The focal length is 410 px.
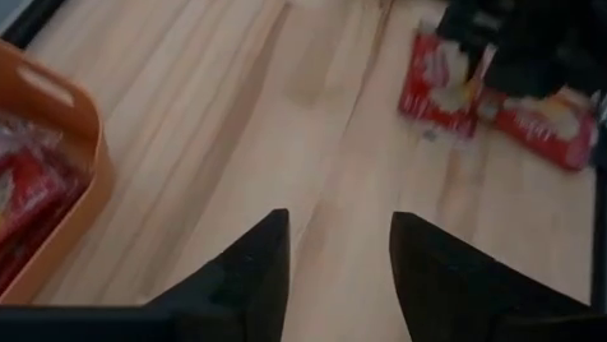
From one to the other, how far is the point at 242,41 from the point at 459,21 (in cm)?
27.9

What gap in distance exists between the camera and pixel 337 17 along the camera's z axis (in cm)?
60.6

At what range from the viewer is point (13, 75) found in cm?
38.2

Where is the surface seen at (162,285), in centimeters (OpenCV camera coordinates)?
(-14.4, 11.6, 42.5)

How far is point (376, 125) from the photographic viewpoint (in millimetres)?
546

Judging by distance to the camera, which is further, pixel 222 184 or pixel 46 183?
pixel 222 184

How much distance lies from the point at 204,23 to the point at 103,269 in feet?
1.11

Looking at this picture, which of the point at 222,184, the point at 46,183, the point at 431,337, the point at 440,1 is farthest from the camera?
the point at 440,1

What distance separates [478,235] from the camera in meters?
0.51

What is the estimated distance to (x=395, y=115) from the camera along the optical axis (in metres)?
0.56

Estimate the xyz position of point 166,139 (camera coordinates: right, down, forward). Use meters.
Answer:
(-0.160, -0.037, 0.484)

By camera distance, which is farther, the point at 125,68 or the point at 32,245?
the point at 125,68

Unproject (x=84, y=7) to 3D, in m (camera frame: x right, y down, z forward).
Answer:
(-0.286, -0.215, 0.533)

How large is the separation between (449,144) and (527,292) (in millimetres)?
519

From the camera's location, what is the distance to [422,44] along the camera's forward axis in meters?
0.60

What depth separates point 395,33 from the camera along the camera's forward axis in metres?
0.61

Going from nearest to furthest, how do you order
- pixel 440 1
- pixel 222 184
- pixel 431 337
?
pixel 431 337 → pixel 222 184 → pixel 440 1

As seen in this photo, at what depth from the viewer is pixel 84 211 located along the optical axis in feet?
1.27

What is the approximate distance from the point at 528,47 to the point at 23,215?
1.633 feet

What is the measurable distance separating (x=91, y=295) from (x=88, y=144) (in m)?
0.15

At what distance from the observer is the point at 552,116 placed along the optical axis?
0.57 m

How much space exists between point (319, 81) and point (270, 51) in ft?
0.26

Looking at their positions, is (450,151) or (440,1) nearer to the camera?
(450,151)
